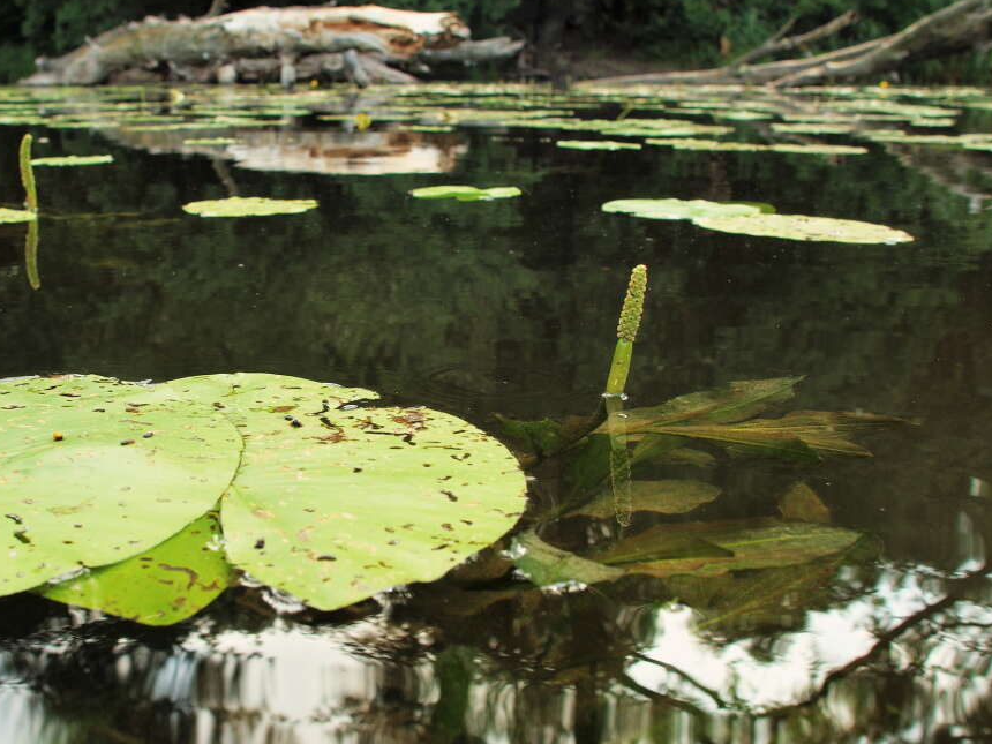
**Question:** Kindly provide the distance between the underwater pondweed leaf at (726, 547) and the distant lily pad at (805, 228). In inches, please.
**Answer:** ~25.5 inches

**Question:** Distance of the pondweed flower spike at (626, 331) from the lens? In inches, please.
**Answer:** ~24.8 inches

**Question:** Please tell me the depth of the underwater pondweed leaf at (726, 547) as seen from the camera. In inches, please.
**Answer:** ~20.6 inches

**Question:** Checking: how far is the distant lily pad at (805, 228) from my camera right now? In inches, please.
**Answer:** ~42.7 inches

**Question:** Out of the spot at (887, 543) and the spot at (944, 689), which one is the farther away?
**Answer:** The spot at (887, 543)

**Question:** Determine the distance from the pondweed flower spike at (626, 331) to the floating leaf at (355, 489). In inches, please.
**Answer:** ~7.0 inches

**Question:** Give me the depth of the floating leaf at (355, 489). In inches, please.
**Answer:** ~21.3 inches

